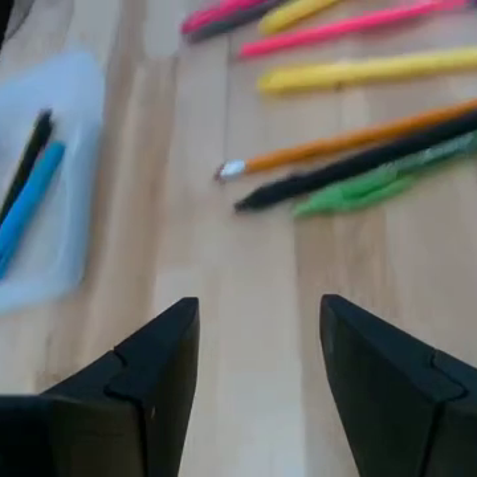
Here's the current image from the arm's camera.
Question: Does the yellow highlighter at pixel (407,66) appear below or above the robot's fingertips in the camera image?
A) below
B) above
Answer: B

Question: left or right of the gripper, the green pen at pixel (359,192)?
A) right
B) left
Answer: A

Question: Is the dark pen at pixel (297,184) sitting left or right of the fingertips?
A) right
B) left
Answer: A

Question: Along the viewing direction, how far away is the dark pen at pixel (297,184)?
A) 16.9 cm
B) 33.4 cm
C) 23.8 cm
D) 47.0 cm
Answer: C

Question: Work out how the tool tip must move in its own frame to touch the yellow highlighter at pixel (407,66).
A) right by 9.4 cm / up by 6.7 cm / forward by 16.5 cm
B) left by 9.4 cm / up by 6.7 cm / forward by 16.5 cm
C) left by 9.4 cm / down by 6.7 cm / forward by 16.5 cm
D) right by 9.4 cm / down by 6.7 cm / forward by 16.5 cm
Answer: A

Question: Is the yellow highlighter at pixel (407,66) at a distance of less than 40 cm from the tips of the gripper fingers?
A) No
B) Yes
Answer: B

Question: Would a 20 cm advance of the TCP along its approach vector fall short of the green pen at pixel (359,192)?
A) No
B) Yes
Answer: A

